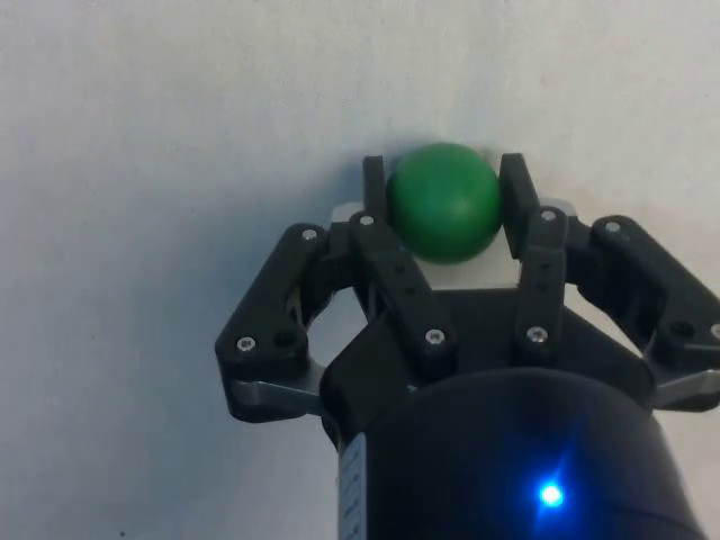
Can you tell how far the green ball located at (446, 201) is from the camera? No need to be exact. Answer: 25 cm
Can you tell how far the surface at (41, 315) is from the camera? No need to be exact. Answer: 31 cm
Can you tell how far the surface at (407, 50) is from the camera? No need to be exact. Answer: 25 cm
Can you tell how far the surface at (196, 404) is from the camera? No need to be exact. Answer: 34 cm
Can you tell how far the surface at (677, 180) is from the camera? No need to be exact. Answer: 28 cm
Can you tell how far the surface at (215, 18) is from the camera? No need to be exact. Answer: 24 cm
